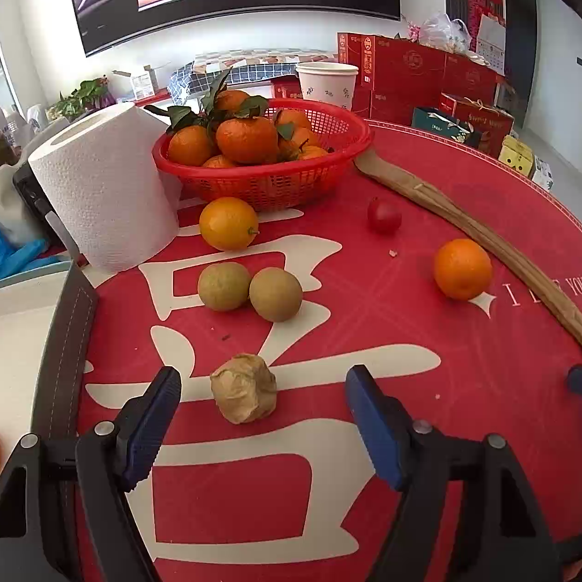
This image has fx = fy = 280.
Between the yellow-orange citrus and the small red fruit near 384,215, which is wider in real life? the yellow-orange citrus
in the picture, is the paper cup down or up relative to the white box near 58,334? up
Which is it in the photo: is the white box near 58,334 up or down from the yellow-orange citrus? down
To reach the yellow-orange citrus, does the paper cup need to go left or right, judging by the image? left
